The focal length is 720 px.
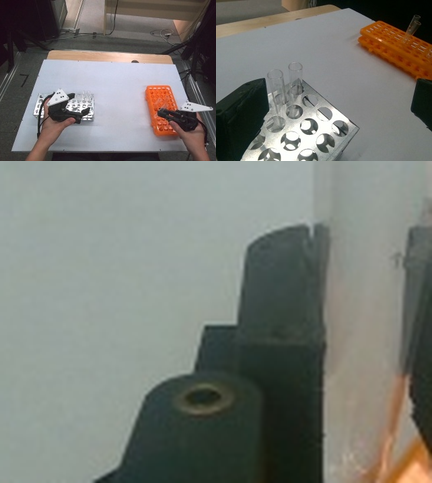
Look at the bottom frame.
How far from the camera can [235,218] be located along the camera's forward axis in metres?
0.274

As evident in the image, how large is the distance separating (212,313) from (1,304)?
84mm

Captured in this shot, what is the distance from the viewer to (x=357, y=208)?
0.078 metres

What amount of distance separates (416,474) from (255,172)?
169mm

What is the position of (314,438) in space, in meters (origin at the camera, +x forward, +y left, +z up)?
(0.081, -0.011, -0.013)

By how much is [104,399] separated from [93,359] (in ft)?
0.057

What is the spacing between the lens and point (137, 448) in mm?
69

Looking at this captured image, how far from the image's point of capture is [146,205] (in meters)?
0.291

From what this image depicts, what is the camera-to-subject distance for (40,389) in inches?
9.90

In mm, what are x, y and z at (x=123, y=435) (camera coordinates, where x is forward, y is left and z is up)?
(232, 28, -36)

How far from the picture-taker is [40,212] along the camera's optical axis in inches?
12.04

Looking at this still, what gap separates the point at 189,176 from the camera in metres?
0.295

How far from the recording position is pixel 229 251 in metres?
0.265

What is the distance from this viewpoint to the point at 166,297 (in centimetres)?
26.0

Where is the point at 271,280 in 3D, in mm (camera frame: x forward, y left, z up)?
(92, -7, 5)
